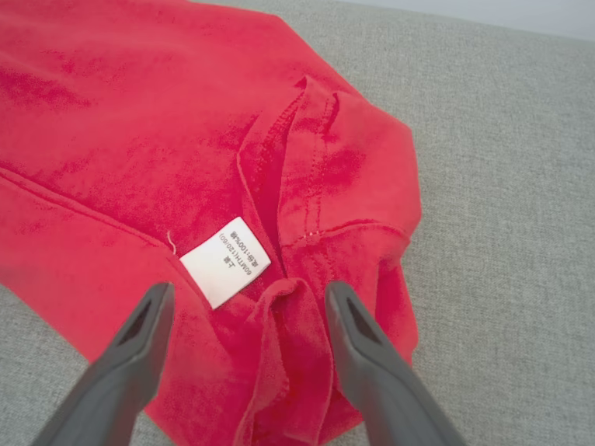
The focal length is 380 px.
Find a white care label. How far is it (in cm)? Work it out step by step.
Location: (226, 262)
Edge pixels: (197, 283), (257, 240)
Span in pixels = sqrt((257 - 197)^2 + (283 - 240)^2) = 74 px
Actual span ≈ 3.0 cm
Depth = focal length * actual span / span in pixels = 380 * 3.0 / 74 = 15.4 cm
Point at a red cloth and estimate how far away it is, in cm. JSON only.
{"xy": [85, 114], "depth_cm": 19.2}
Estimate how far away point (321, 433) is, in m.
0.13
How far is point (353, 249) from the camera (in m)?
0.14
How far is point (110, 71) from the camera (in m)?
0.20
